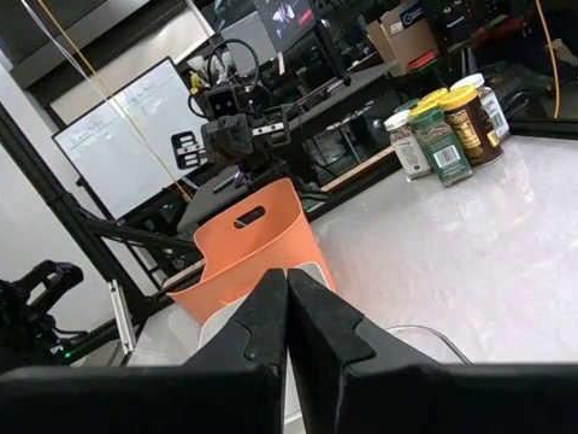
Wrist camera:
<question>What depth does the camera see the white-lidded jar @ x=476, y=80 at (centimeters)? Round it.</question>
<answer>Depth: 57 centimeters.</answer>
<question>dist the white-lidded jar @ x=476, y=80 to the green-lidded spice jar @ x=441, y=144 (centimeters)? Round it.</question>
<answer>The distance is about 12 centimeters.</answer>
